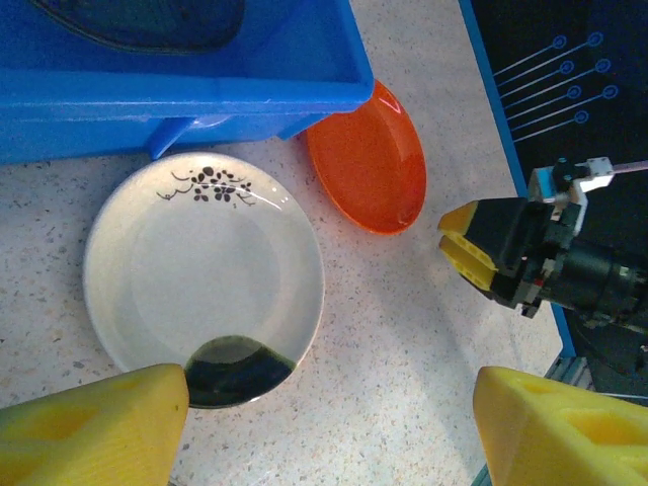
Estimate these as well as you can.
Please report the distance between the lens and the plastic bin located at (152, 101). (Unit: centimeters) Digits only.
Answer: 14.1
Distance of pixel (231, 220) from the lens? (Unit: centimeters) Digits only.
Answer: 26.2
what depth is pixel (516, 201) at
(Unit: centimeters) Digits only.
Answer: 31.3
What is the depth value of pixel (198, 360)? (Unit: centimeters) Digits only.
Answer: 22.9
